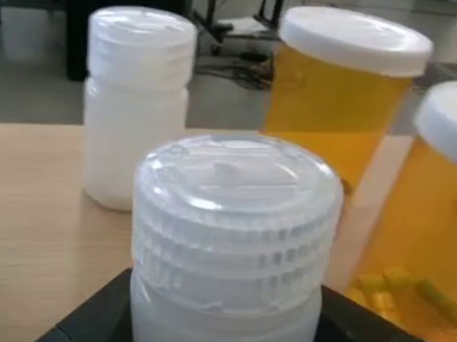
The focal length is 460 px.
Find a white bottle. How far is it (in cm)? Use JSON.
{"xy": [142, 39], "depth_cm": 12.9}
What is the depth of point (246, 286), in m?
0.067
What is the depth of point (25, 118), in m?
2.036
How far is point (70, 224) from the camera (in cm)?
15.3
